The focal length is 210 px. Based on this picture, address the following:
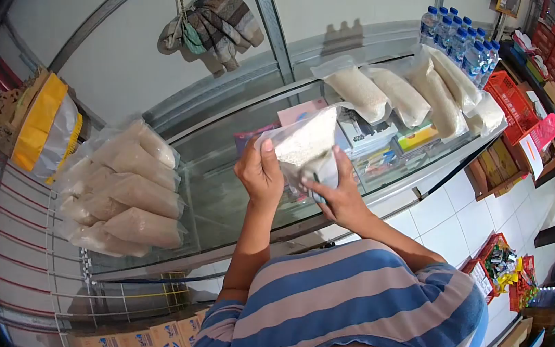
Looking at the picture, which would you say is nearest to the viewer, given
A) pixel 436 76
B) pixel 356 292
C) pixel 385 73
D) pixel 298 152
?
pixel 356 292

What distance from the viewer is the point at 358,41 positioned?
1034mm

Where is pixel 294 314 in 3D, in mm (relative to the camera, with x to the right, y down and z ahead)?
(20, 175, 219)

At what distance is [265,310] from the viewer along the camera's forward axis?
244 millimetres

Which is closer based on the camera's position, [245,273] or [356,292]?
[356,292]

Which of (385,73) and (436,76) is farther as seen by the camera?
(385,73)

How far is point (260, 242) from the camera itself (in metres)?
0.374

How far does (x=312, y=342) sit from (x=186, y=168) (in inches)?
29.85

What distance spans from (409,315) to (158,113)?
141.8cm

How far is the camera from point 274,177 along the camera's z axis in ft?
1.013

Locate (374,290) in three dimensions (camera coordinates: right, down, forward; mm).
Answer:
(120, 148, 214)

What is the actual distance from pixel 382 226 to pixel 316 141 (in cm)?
23.1

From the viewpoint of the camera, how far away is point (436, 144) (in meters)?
0.552

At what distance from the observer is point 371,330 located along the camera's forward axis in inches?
6.54

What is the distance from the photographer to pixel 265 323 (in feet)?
0.726

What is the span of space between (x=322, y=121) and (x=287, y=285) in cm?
25.4

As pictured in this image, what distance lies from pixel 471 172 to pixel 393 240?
5.103ft

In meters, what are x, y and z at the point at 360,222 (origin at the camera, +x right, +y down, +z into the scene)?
(0.160, 0.097, 0.379)

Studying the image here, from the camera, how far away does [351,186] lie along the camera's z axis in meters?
0.370

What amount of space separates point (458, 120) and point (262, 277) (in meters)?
0.557

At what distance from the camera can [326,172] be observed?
1.115 ft

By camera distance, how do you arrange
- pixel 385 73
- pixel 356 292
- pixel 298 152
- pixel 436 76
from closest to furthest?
pixel 356 292 → pixel 298 152 → pixel 436 76 → pixel 385 73
